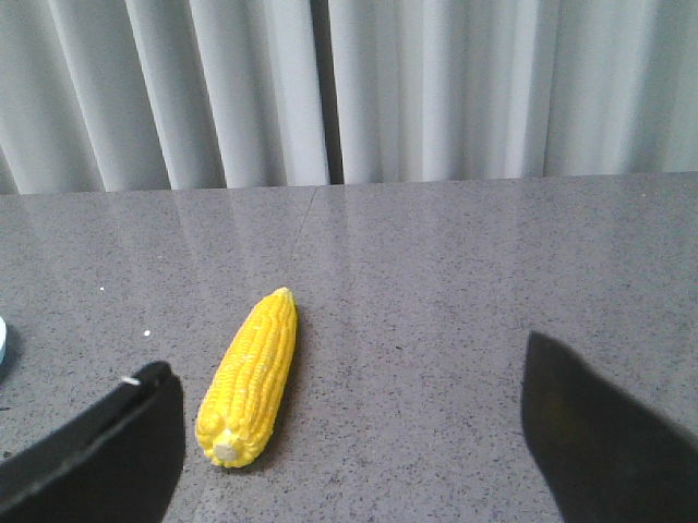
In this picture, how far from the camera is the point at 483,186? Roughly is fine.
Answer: 729 millimetres
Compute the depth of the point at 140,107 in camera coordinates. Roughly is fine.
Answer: 776 millimetres
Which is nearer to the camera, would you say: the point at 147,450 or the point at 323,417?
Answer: The point at 147,450
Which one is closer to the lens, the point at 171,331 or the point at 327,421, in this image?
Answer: The point at 327,421
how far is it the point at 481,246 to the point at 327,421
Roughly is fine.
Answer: 286 millimetres
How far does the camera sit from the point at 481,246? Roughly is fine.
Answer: 588 millimetres
